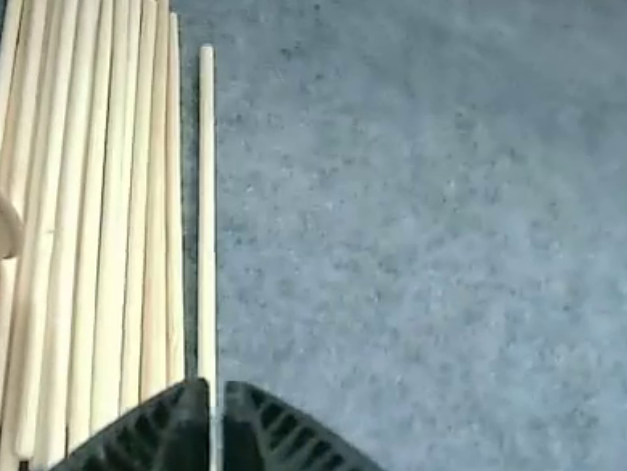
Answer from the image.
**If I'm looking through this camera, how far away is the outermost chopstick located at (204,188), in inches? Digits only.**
10

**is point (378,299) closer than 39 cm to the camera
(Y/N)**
Y

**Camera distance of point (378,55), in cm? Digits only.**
33

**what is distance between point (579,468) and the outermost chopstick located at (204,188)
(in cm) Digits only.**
18

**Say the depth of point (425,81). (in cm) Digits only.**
34

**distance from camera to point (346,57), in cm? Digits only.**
33

